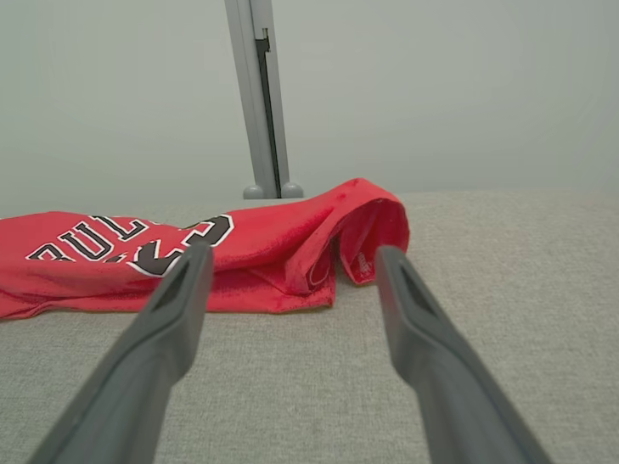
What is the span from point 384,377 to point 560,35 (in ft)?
1.94

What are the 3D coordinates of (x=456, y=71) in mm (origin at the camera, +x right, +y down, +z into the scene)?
(220, -242, 625)

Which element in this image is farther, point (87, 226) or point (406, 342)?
point (87, 226)

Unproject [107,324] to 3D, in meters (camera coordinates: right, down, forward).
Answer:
(-0.144, 0.066, 0.290)

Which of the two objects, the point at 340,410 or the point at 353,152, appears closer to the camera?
the point at 340,410

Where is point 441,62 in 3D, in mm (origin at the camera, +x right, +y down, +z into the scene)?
(197, -254, 620)

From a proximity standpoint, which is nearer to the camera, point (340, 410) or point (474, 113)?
point (340, 410)

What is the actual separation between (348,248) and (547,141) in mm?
533

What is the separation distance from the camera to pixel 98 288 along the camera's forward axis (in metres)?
0.30

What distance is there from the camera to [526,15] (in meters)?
0.58

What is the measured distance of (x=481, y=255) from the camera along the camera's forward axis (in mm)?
335

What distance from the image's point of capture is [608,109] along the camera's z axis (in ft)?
2.07

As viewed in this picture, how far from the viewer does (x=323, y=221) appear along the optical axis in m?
0.28

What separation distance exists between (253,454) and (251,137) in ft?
1.89

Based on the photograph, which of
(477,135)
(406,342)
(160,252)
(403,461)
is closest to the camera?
(406,342)

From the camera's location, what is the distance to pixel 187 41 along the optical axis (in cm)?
63.3

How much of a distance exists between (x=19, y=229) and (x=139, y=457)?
1.289 feet

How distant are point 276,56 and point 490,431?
0.65 metres

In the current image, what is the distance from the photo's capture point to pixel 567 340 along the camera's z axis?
0.844 feet

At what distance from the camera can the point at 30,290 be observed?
29.4 cm

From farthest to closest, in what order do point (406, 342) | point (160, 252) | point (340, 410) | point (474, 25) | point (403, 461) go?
point (474, 25)
point (160, 252)
point (340, 410)
point (403, 461)
point (406, 342)

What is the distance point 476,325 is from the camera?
10.63 inches

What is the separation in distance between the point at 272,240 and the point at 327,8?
1.478 ft
